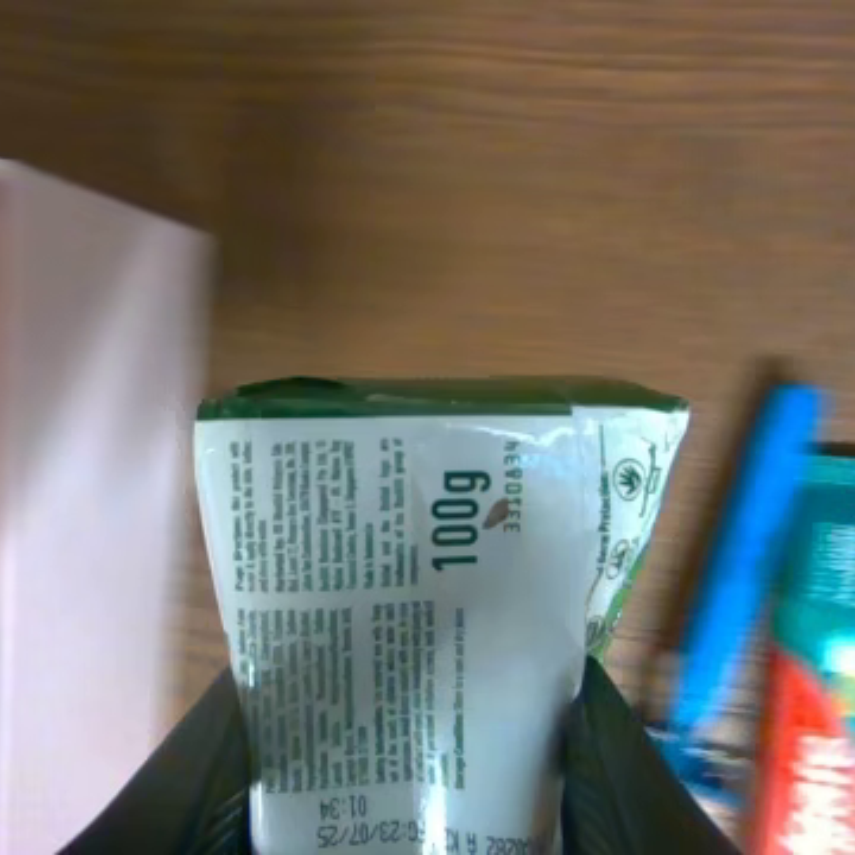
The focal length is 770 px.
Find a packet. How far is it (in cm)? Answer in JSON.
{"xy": [431, 509], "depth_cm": 7.6}
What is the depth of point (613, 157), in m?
0.207
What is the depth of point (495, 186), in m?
0.213
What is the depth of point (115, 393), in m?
0.183
